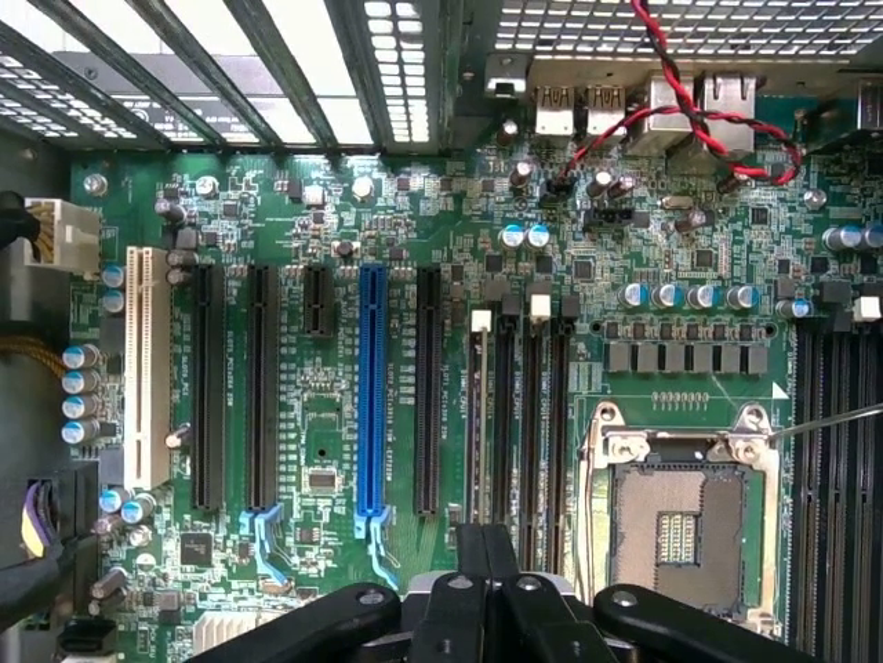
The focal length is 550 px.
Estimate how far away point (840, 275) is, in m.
0.205
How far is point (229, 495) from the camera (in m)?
0.206
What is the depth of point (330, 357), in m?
0.206
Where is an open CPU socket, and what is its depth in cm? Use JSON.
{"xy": [676, 520], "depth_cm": 20.6}
